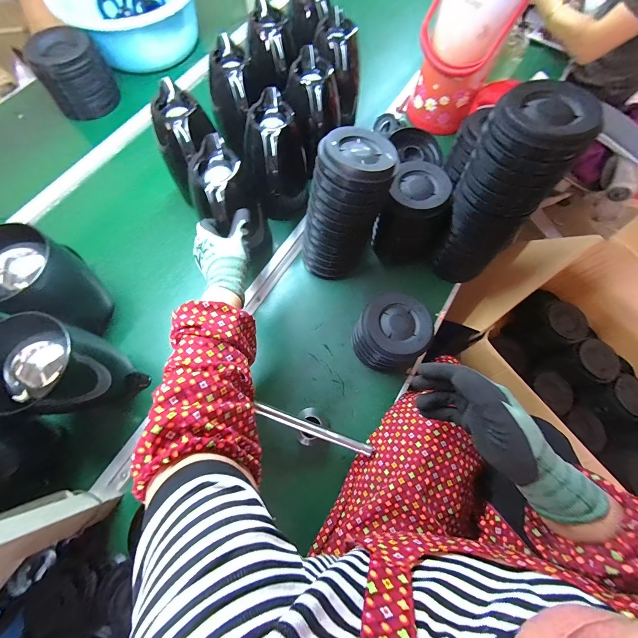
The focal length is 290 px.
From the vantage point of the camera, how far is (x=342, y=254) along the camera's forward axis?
56.6 centimetres

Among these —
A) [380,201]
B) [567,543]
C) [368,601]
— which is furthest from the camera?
[380,201]

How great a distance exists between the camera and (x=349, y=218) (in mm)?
506

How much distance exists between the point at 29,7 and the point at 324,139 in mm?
1660

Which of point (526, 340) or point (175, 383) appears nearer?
point (175, 383)

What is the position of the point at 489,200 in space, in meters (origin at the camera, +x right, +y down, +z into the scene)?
(0.255, -0.178, 0.427)

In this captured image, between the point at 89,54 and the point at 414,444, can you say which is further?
the point at 89,54

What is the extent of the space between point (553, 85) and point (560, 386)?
768 mm

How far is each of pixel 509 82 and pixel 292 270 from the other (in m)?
0.665

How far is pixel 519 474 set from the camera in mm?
294

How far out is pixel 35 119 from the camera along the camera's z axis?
0.741 m

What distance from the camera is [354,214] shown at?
19.87 inches

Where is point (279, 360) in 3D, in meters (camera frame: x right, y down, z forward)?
(-0.079, 0.082, 0.565)

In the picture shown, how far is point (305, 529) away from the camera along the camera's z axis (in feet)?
1.482

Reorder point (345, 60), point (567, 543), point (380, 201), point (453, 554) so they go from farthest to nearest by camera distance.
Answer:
1. point (345, 60)
2. point (380, 201)
3. point (567, 543)
4. point (453, 554)

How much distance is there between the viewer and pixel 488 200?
0.430 meters

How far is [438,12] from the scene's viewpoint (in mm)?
602

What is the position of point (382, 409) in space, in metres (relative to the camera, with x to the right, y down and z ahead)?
(0.116, 0.166, 0.525)

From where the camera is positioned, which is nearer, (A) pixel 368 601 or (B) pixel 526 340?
(A) pixel 368 601

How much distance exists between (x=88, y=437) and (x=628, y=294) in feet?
4.180

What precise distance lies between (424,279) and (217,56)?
0.607 meters

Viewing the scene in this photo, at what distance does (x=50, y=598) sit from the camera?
1.349 ft

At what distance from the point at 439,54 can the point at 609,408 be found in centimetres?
98.4
